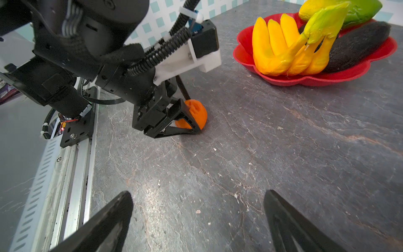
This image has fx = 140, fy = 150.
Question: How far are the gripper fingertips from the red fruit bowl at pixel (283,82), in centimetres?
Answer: 22.1 cm

